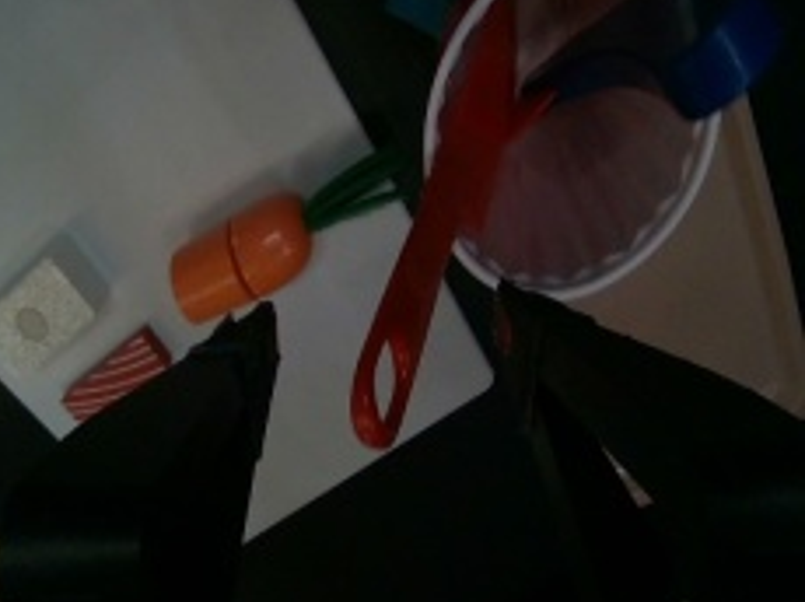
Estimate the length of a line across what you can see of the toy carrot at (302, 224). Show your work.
True size: about 13.3 cm
Opposite edges: (176, 300), (398, 167)
Apparent size = sqrt((398 - 176)^2 + (300 - 167)^2) = 259 px
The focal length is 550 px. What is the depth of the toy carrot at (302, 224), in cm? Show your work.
Depth = focal length * true size / apparent size = 550 * 13.3 / 259 = 28.2 cm
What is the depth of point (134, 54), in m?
0.288
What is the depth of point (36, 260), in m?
0.330
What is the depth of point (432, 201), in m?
0.189
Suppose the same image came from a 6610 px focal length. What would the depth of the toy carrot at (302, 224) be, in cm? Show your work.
Depth = focal length * true size / apparent size = 6610 * 13.3 / 259 = 339.4 cm
